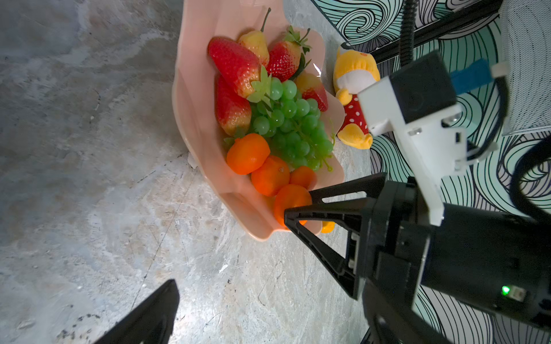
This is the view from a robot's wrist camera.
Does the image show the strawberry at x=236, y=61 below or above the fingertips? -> In the image, the strawberry at x=236, y=61 is above the fingertips.
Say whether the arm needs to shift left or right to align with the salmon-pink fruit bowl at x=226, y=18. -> My answer: left.
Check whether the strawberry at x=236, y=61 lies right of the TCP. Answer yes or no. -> no
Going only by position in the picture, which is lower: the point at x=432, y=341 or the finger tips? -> In the picture, the point at x=432, y=341 appears lower than the finger tips.
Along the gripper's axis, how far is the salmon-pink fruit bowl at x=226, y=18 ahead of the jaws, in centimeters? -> Close to 16.0cm.
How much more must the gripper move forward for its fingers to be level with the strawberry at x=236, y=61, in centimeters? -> Looks like 12.7cm.
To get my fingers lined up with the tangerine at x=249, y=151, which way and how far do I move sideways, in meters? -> My estimate is 0.017m to the left.
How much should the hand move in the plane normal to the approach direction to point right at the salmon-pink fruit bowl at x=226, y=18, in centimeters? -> It's 3.8cm to the left and 13.0cm up.
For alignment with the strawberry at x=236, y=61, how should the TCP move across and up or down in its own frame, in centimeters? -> Shift 2.7cm to the left and 9.6cm up.
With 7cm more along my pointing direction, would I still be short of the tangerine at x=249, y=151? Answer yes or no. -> yes
